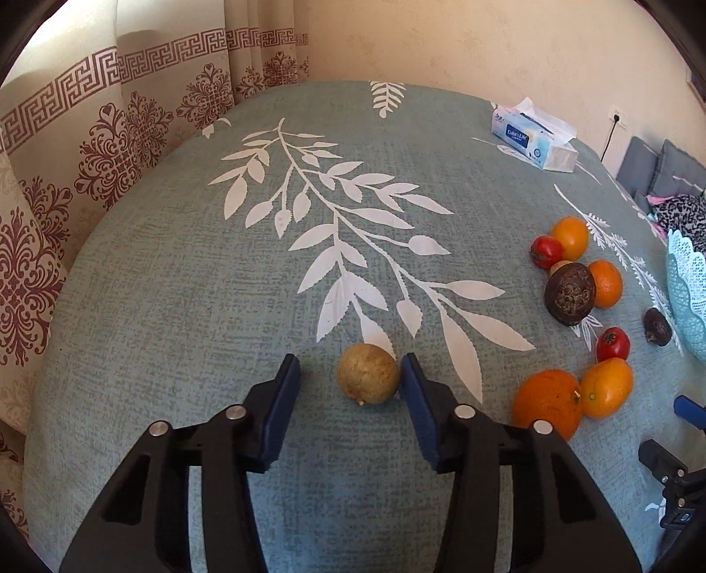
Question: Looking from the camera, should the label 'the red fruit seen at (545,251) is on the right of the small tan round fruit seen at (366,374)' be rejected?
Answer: no

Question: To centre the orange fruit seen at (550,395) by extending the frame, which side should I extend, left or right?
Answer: right

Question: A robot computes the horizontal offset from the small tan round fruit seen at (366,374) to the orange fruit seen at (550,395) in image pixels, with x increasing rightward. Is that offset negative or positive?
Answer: positive

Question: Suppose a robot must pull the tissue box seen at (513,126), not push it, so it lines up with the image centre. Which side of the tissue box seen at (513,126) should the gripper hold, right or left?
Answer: left

